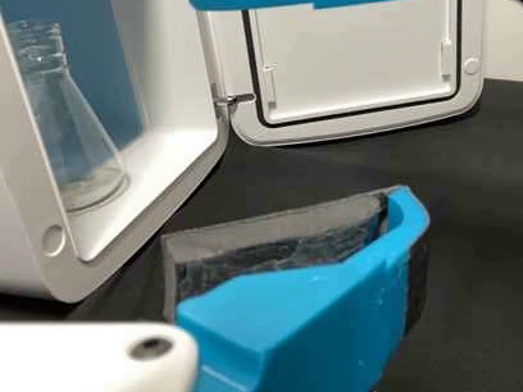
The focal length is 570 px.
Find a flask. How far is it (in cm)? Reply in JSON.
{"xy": [66, 126], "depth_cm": 42.7}
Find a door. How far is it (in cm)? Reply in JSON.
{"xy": [354, 30], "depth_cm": 55.3}
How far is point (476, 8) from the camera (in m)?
0.565
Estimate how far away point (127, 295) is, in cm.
38.6
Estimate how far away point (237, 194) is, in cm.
50.2
